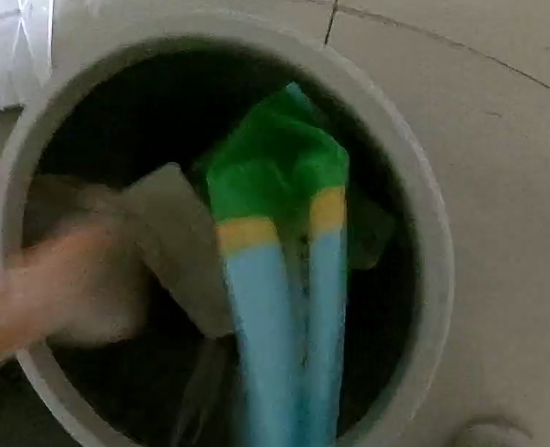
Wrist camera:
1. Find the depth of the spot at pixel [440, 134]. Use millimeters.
Somewhere near 385 millimeters.
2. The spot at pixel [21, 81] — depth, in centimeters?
50.1 centimeters from the camera.
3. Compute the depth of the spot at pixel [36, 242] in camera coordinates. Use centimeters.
The depth is 25.1 centimeters.
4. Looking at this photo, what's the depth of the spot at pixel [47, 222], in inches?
10.0 inches or so.
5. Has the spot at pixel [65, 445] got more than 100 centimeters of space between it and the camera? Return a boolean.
False
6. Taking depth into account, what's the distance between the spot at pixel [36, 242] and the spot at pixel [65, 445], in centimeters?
Straight line: 38.5 centimeters.
